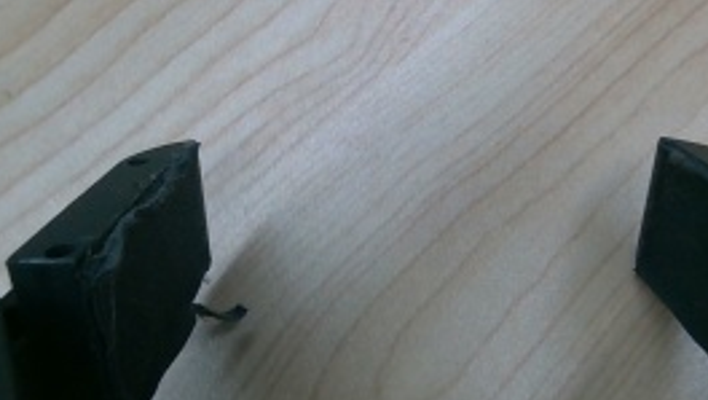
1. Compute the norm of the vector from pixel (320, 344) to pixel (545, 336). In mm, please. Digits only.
38
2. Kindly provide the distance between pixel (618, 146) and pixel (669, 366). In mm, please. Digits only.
41
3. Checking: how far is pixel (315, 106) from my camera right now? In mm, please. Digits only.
119
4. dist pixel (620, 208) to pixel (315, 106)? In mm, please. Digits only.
62
